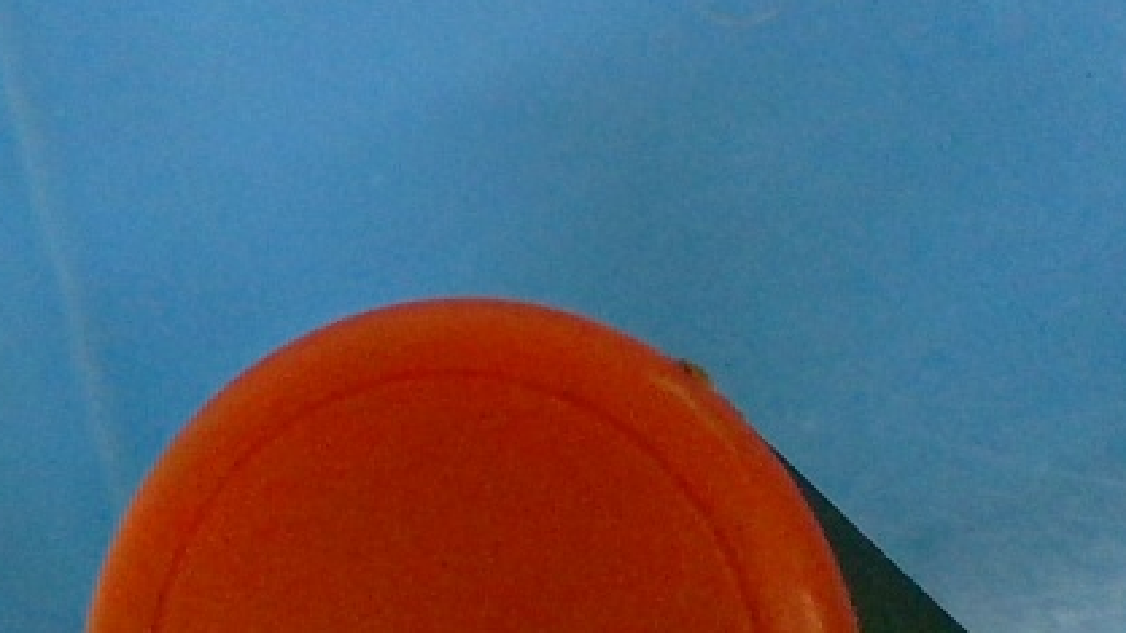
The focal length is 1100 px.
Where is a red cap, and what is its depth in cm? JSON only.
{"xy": [475, 591], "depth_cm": 6.2}
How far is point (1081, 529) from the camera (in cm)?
13.4
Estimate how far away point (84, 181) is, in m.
0.16
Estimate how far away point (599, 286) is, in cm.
15.0
